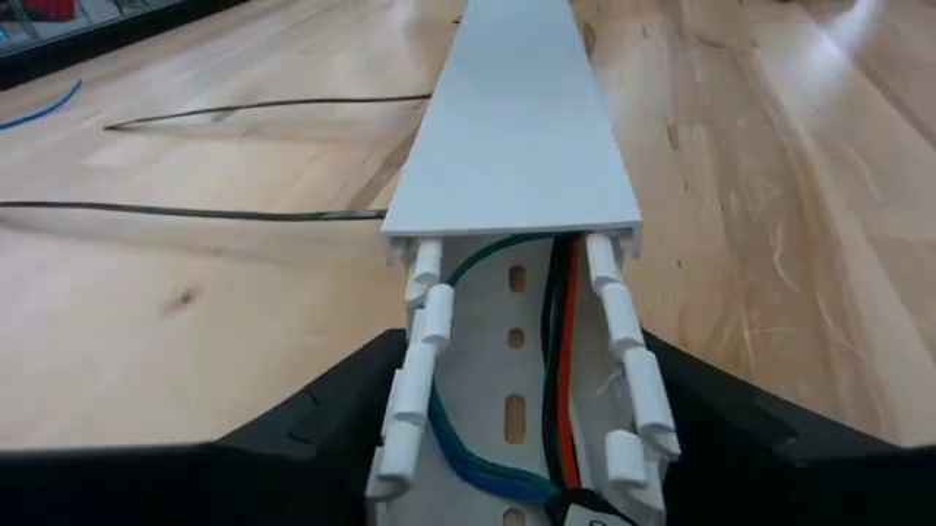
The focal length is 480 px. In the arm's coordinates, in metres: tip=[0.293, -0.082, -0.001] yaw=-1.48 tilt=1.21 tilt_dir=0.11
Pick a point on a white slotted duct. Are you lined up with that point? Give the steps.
White slotted duct: pixel (486, 395)
Where the gripper would land if lowered vertically: (515, 382)
Gap right in the picture ≈ -0.007 m
Gap up in the picture ≈ -0.003 m
Picture right, in the arm's axes = (cos(yaw), sin(yaw)) = (cos(-1.48), sin(-1.48)) = (0.091, -0.996)
Picture up, in the arm's axes = (-sin(yaw), cos(yaw)) = (0.996, 0.091)
Move = gap right × picture right + gap up × picture up = -0.007 × (0.091, -0.996) + (-0.003) × (0.996, 0.091) = (-0.004, 0.007) m
Goal = tip + move = (0.293, -0.082) + (-0.004, 0.007) = (0.289, -0.075) m
Length of the move = √((-0.004)² + 0.007²) = 0.008 m
Lined up (within 0.02 m)? 0.008 < 0.02, so yes
